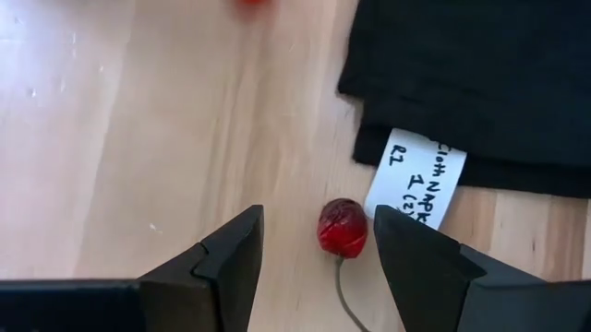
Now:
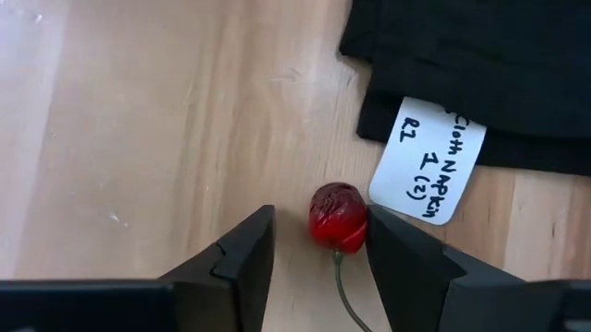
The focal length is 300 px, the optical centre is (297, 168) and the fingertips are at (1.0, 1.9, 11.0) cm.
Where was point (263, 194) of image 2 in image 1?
[273, 207]
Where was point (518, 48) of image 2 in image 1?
[492, 86]
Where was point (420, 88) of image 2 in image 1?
[406, 121]
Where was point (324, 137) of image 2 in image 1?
[325, 162]
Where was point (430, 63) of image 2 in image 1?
[415, 100]
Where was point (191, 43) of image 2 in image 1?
[216, 85]
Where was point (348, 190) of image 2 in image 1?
[351, 204]
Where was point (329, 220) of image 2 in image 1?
[334, 228]
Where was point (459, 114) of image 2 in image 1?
[441, 142]
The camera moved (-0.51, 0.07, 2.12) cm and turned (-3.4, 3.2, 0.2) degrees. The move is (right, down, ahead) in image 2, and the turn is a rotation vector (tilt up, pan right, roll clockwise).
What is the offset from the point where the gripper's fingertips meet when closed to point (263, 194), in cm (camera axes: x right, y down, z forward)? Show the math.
In image 1: (273, 207)
Lens distortion: small
Corrected for the turn = (273, 207) rotated by (3.4, -3.2, -0.2) degrees = (256, 189)
Disparity in x = 256 - 263 = -7 px, too small to triangulate
Depth ≈ 10.9 cm
Right of the camera = (x - centre x) · depth / focal length = (263 - 297) · 10.9 / 300 = -1.2 cm
Down from the camera = (y - centre y) · depth / focal length = (194 - 168) · 10.9 / 300 = 0.9 cm
From the fingertips = (right, down, depth) - fingertips = (-1.2, 0.9, 10.9) - (1.0, 1.9, 11.0) = (-2.2, -1.0, -0.1) cm
Between the fingers? maybe
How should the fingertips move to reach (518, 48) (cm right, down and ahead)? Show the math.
In image 1: (492, 86)
Lens distortion: small
Corrected for the turn = (492, 86) rotated by (3.4, -3.2, -0.2) degrees = (472, 69)
Disparity in x = 472 - 518 = -46 px
Pixels from centre = 472 - 297 = 175 px
Depth = (focal length · move right - pixels from centre · move ahead) / disparity = (300 · (-0.51) - 175 · 2.12) / (-46) = (-153 - 371) / (-46) = -524 / (-46) = 11.4 cm
Right of the camera = (x - centre x) · depth / focal length = (518 - 297) · 11.4 / 300 = 8.4 cm
Down from the camera = (y - centre y) · depth / focal length = (48 - 168) · 11.4 / 300 = -4.6 cm
From the fingertips = (right, down, depth) - fingertips = (8.4, -4.6, 11.4) - (1.0, 1.9, 11.0) = (7.4, -6.5, 0.4) cm
Between the fingers? no
